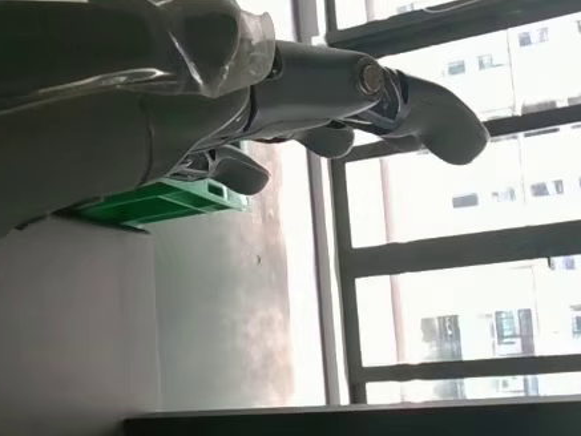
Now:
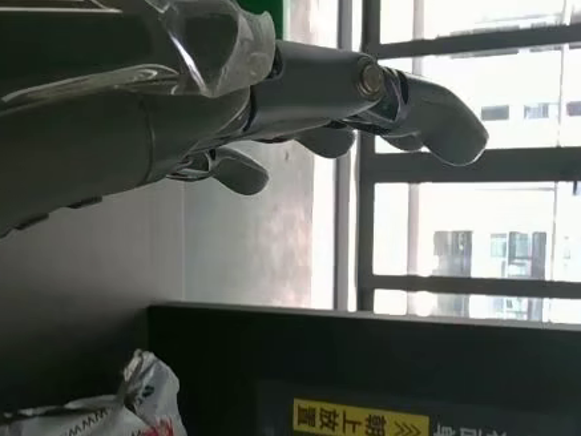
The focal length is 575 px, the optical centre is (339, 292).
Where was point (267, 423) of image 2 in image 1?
out of view
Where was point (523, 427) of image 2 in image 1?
out of view
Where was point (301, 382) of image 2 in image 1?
out of view
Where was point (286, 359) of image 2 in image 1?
out of view
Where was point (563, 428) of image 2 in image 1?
out of view
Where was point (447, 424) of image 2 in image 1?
out of view
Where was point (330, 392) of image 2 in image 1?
out of view
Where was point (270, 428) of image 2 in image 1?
out of view
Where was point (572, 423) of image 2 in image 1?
out of view
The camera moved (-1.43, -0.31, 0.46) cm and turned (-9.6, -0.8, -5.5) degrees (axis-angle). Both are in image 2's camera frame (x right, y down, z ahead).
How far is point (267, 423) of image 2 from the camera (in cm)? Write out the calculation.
Same point in image 1: out of view, so can't triangulate
Depth ≈ 38.8 cm
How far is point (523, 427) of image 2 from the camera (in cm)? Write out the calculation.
Same point in image 1: out of view, so can't triangulate
Depth ≈ 33.0 cm
